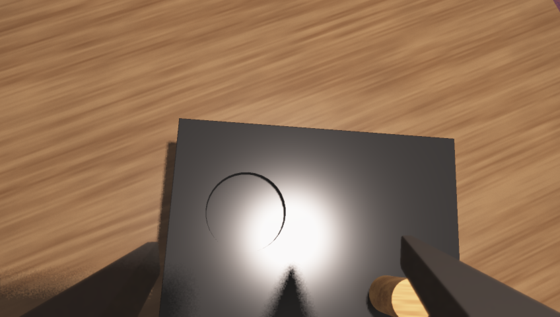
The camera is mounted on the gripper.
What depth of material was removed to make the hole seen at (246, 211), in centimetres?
0.8 cm
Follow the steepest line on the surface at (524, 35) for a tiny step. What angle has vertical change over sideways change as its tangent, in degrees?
0°
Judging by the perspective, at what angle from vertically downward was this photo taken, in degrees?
14°
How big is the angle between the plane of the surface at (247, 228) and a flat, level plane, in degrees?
0°
